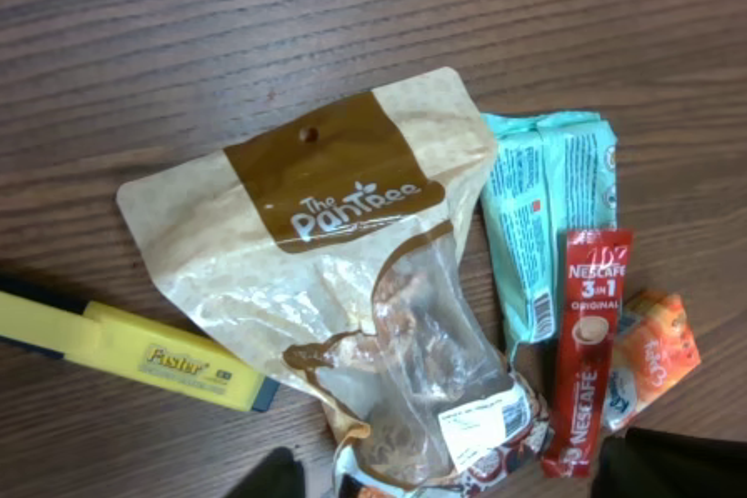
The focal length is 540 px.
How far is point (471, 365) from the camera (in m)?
0.261
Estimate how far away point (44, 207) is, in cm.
20.4
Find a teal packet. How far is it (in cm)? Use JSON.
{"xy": [551, 185], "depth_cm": 25.9}
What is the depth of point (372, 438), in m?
0.259
